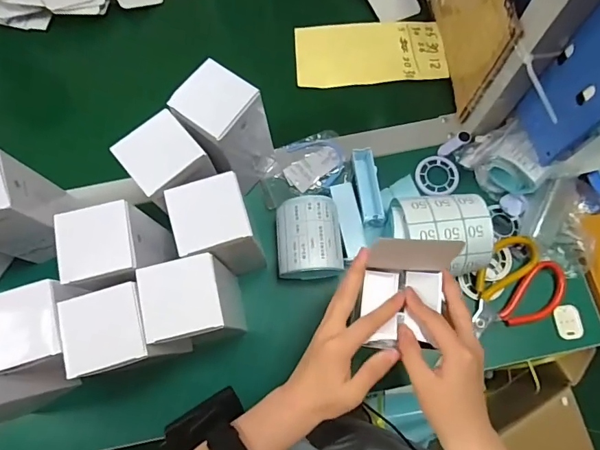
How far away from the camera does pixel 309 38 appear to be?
664 millimetres

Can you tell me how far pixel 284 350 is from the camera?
1.834ft

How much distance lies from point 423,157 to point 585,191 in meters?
0.209

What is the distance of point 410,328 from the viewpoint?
0.388m

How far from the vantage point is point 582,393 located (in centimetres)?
127.8

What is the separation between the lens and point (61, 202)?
562 millimetres

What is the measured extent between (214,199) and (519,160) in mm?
374

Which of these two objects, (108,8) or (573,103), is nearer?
(573,103)

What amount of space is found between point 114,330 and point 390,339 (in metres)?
0.246

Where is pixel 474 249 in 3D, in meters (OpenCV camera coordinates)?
(0.197, 0.028, 0.500)

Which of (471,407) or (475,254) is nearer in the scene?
(471,407)

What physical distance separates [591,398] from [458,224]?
1116mm

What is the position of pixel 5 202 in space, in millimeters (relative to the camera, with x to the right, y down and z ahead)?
(-288, -22, 433)

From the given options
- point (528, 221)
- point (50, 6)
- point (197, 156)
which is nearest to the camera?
point (197, 156)

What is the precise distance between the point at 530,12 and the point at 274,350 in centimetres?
46.5

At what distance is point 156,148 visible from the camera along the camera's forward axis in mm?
441

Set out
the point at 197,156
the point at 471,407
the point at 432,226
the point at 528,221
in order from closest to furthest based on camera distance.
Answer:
1. the point at 471,407
2. the point at 197,156
3. the point at 432,226
4. the point at 528,221

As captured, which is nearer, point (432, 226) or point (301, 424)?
point (301, 424)

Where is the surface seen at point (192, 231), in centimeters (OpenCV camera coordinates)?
(-10.3, 0.6, 42.2)

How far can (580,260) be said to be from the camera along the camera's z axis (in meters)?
0.553

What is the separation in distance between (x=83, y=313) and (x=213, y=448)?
16.9cm

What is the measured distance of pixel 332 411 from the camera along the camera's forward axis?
37.1 cm

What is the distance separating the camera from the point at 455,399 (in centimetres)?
35.2
